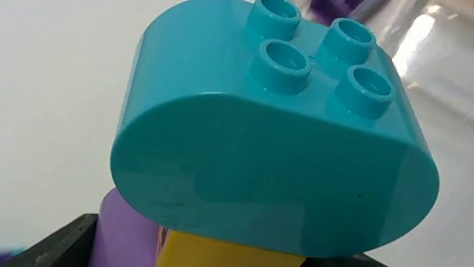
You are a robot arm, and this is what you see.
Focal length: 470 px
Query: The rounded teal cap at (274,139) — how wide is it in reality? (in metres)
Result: About 0.054 metres across.
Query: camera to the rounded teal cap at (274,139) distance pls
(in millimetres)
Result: It's 79 millimetres away.
